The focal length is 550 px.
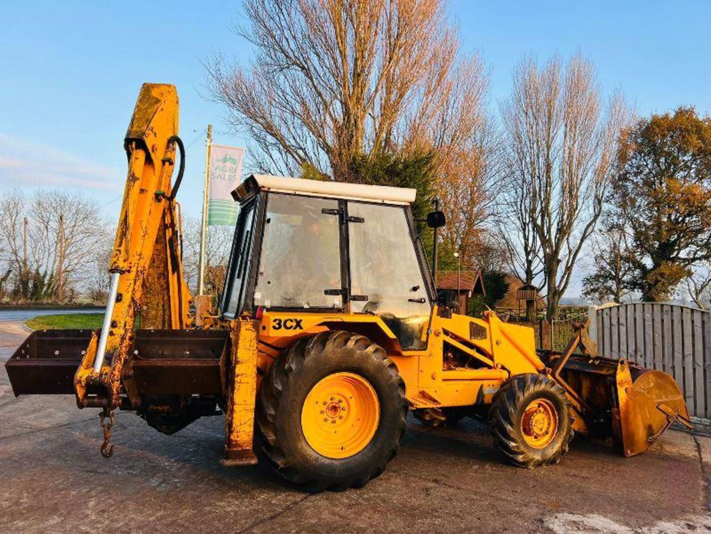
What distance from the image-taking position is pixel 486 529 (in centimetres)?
370

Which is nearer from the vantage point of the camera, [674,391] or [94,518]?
[94,518]

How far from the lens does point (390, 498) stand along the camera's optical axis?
4223mm

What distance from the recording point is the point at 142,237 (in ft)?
13.6

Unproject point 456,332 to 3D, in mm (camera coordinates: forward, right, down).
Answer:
(5332, 977, 629)

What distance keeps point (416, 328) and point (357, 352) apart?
0.80 metres

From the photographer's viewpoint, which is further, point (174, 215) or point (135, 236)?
point (174, 215)

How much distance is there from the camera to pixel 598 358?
612cm

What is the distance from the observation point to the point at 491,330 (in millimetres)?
5586

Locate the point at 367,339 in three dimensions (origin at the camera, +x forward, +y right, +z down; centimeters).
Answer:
(439, 9, 58)

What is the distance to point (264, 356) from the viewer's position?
14.7ft

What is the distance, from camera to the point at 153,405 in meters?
4.41

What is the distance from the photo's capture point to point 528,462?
16.4 feet

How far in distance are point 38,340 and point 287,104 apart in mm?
15631

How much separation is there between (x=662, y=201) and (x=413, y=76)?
14.2 meters

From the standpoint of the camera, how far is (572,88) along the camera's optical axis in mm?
27766

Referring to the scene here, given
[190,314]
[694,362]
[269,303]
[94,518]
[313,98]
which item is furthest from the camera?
[313,98]

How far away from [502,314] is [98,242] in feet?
141

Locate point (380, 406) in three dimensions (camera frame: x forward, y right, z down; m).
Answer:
(4.36, 0.20, 1.11)

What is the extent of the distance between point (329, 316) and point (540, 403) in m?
2.30

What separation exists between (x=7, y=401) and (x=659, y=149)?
27.3 metres

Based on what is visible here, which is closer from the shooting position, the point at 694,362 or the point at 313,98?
the point at 694,362

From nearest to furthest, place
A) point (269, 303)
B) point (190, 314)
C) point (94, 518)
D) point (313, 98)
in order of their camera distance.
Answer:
point (94, 518)
point (269, 303)
point (190, 314)
point (313, 98)
